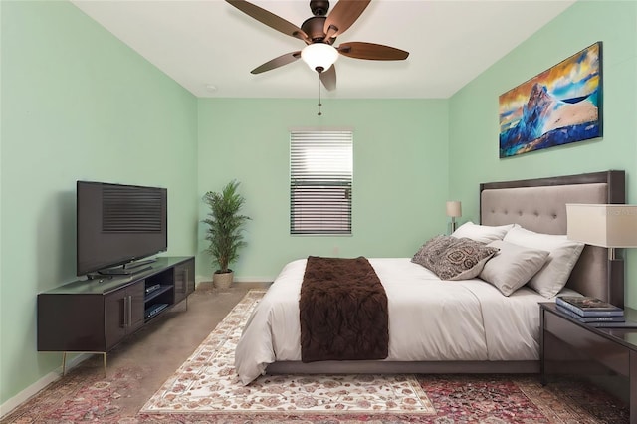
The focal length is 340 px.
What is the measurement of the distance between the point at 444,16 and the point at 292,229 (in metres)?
3.25

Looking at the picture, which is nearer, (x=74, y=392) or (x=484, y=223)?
(x=74, y=392)

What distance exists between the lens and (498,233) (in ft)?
9.89

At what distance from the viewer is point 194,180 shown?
4.84m

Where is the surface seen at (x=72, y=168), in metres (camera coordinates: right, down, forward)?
(-1.84, -0.32, 2.53)

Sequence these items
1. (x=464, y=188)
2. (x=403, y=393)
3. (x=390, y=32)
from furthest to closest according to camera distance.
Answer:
(x=464, y=188) > (x=390, y=32) > (x=403, y=393)

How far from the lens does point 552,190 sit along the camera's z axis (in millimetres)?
2648

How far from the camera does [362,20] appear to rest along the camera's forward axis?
276 centimetres

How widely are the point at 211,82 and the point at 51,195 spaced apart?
98.8 inches

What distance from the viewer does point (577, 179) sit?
8.00 ft

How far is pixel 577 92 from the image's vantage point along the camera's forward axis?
2465mm

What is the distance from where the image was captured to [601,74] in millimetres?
2275

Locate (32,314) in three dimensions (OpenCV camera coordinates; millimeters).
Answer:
(-1845, 658, 2178)

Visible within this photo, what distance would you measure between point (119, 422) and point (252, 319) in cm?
88

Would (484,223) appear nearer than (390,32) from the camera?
No

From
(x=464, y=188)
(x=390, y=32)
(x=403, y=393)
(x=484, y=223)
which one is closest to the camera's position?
(x=403, y=393)

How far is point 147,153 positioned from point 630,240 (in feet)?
13.2

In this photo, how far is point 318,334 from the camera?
7.15ft

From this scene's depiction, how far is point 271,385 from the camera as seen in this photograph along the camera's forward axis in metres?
2.21

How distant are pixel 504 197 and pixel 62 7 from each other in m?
4.00

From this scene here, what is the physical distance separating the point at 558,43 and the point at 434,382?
2.77m

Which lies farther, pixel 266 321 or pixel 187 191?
pixel 187 191

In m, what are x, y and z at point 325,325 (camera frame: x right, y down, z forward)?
(0.05, 0.74, 2.18)
